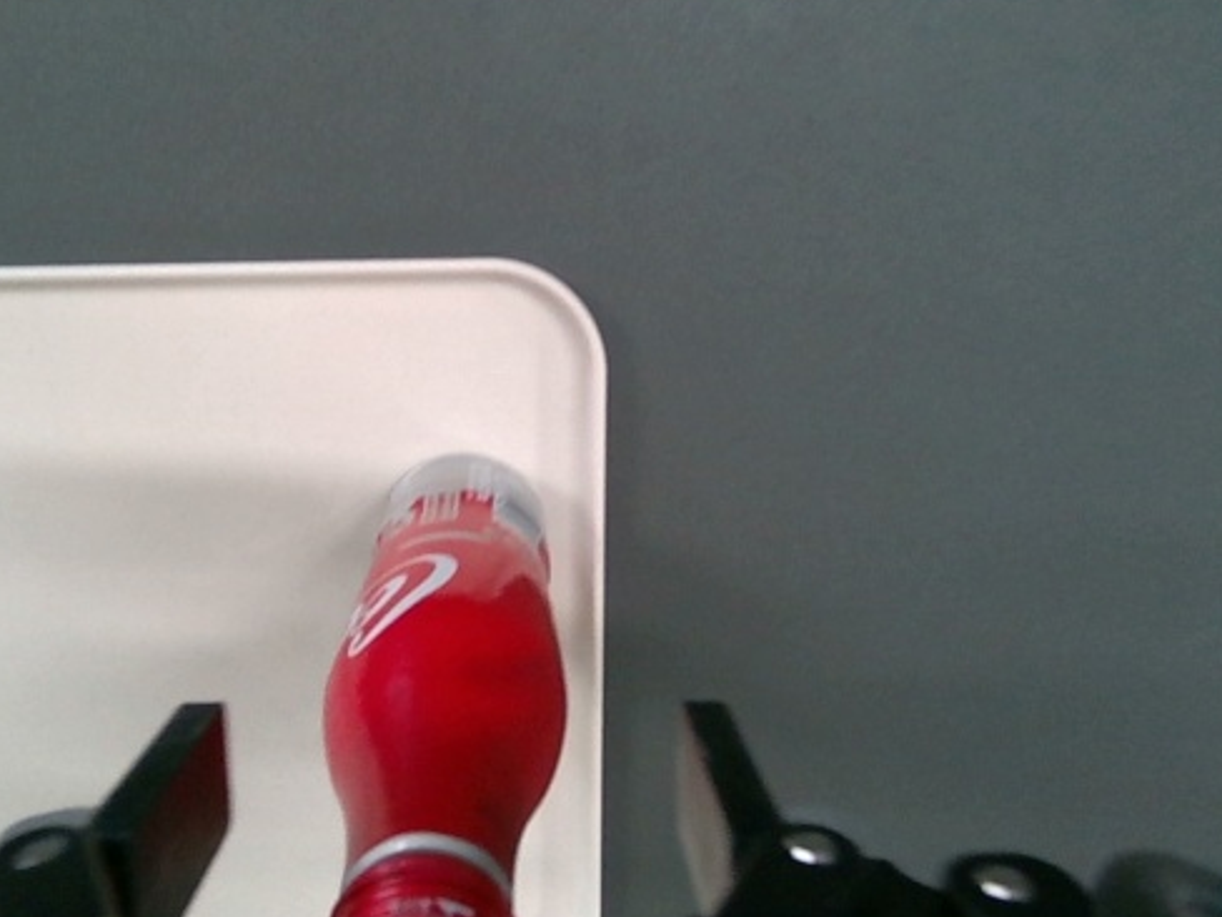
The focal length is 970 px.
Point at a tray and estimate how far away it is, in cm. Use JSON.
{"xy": [16, 514], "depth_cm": 30.3}
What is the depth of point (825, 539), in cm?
31.6
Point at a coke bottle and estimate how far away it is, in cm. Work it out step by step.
Position in the image: (444, 697)
Edge pixels: (326, 729), (562, 731)
Apparent size = sqrt((562 - 326)^2 + (731 - 729)^2) = 236 px
True size: about 4.5 cm
Distance = focal length * true size / apparent size = 970 * 4.5 / 236 = 18.5 cm
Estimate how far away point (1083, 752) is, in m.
0.34
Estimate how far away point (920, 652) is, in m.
0.33
